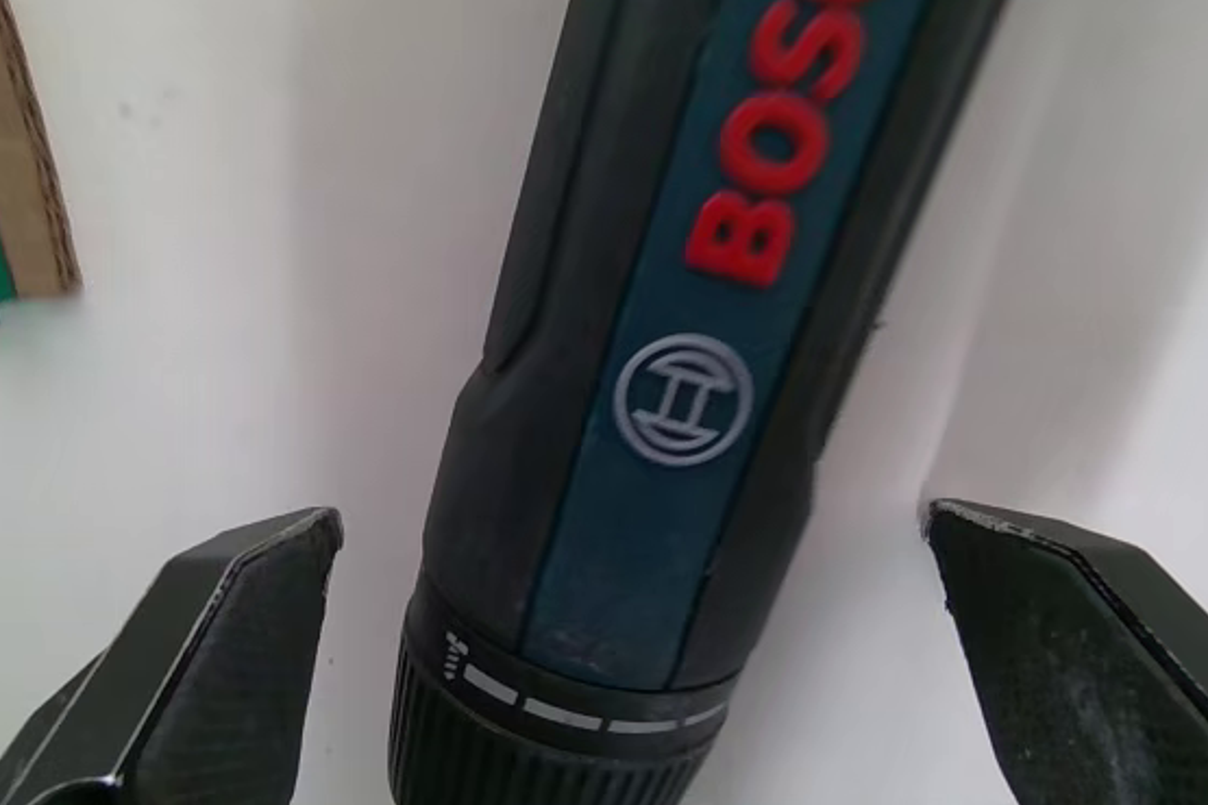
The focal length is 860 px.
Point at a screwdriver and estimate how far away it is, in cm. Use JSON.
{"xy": [747, 116], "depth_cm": 6.8}
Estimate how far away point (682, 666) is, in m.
0.088
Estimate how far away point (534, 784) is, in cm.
9.3
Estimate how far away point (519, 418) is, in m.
0.082
